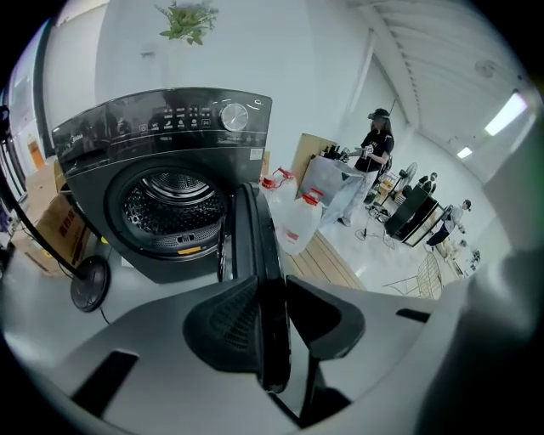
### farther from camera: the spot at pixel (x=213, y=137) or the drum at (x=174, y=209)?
The drum at (x=174, y=209)

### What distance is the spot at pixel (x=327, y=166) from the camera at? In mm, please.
1220 mm

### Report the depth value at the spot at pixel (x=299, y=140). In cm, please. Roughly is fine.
119 cm

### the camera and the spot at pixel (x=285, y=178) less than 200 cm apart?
Yes

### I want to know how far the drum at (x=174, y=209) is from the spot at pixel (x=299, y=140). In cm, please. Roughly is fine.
125 cm

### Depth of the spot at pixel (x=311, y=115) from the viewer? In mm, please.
1033 mm

